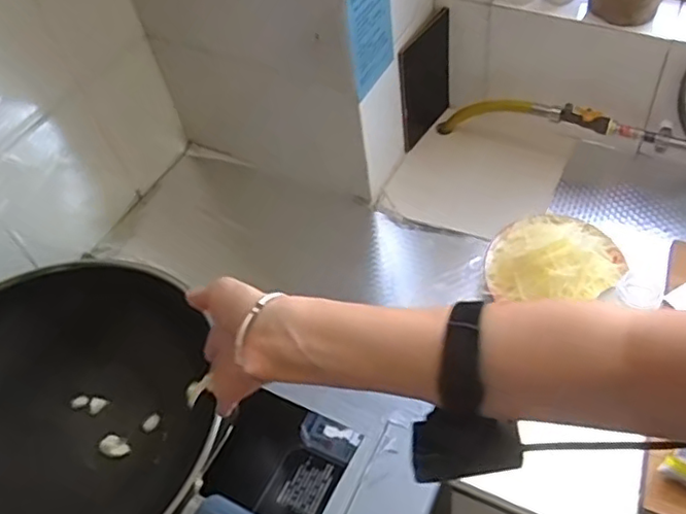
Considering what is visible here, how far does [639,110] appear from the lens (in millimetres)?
836

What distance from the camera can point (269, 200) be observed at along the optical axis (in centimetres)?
106.4

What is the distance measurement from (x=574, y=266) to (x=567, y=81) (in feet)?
0.951

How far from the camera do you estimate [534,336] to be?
0.349 m

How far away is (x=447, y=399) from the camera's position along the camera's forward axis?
39.4 cm

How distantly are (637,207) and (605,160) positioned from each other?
0.303 ft

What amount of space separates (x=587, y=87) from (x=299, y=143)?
0.427m

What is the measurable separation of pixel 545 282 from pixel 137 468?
475mm

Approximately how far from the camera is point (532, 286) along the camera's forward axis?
0.759 meters

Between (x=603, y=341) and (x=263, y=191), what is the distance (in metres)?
0.787

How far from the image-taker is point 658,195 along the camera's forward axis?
3.054ft

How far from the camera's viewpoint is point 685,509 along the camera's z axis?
0.620 meters

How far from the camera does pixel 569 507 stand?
2.185ft

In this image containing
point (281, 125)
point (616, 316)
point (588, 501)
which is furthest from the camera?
point (281, 125)

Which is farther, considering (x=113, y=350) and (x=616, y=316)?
(x=113, y=350)

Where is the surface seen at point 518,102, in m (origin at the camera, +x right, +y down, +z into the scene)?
(0.266, -0.233, 0.913)

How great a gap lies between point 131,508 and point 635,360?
0.494m

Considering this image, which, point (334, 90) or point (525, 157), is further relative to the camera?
point (525, 157)

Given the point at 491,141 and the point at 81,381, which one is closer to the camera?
the point at 81,381

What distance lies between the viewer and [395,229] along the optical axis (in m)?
0.919

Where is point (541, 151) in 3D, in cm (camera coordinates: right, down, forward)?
(32.0, -16.9, 97.8)

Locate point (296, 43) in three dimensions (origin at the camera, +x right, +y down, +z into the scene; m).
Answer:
(-0.057, -0.267, 0.779)

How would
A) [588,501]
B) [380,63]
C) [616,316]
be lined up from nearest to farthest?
[616,316]
[588,501]
[380,63]
